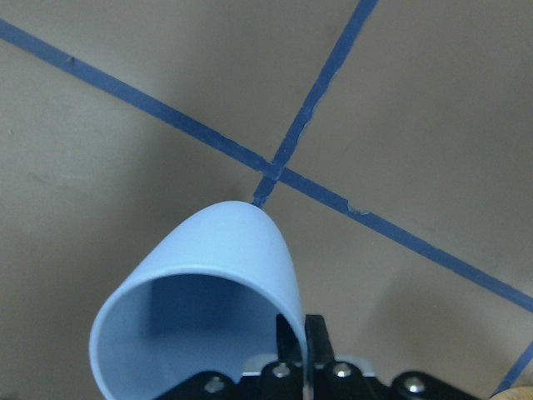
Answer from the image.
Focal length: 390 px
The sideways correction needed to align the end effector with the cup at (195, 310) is 5.0 centimetres to the left.
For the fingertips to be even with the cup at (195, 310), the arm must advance 3.6 centimetres.
